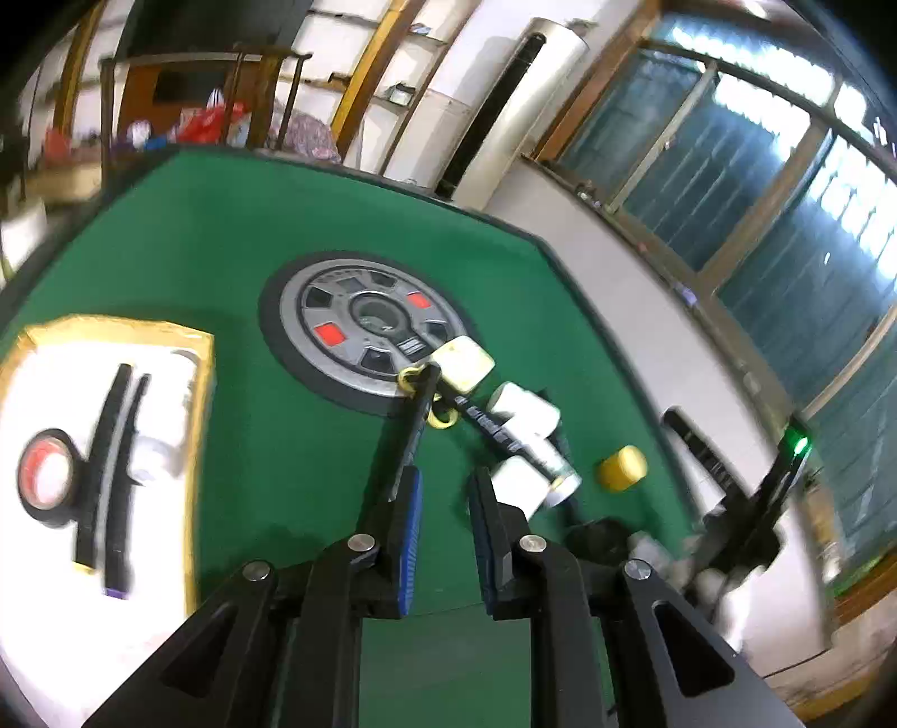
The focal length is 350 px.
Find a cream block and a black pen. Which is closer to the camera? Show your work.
Cream block: at (463, 362), depth ~ 31.1 cm
Black pen: at (412, 432), depth ~ 24.2 cm
Compare the depths: 24.2 < 31.1
Closer: black pen
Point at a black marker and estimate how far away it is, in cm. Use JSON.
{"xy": [494, 432], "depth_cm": 26.5}
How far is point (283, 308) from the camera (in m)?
0.278
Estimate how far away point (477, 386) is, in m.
0.330
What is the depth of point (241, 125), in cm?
115.9
